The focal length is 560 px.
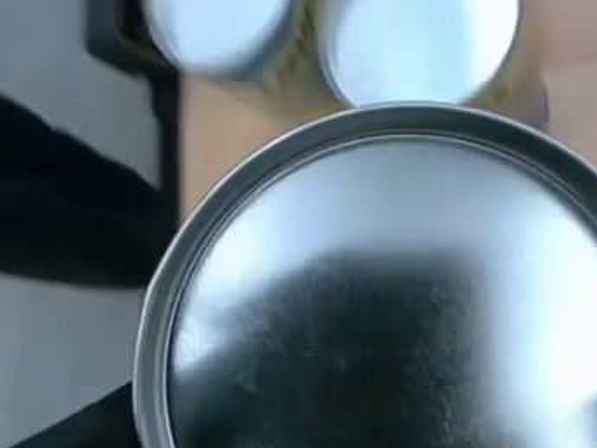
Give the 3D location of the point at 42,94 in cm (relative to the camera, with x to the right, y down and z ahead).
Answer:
(-72.1, -36.5, 167.9)

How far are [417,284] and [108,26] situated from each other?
11.66 inches

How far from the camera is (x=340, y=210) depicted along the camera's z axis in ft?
0.238

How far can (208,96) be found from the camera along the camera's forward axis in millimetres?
342

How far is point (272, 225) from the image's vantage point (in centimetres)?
7.4

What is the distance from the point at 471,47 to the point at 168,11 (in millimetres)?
122

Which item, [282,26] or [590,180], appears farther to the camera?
[282,26]

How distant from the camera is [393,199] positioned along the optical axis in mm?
72

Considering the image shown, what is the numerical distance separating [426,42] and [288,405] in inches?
5.55

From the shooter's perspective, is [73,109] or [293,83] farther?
[73,109]

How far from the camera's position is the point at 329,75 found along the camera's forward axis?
0.628 ft

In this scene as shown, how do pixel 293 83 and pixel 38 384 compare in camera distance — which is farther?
pixel 38 384

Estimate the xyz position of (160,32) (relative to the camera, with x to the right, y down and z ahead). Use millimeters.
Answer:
(-53, -75, 230)

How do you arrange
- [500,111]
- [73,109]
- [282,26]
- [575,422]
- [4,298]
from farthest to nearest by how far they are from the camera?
[73,109] → [4,298] → [282,26] → [500,111] → [575,422]

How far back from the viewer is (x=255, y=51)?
213 millimetres

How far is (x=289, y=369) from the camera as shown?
6.9cm

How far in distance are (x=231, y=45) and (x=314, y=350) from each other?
16.8cm

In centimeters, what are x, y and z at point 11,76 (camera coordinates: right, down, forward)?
(-84.5, -43.2, 176.0)

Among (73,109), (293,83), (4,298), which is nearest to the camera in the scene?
(293,83)

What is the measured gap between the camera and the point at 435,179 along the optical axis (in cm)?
7.1

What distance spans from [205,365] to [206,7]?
181 millimetres

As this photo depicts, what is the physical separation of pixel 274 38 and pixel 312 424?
17.3 centimetres

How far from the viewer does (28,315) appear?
1394 mm
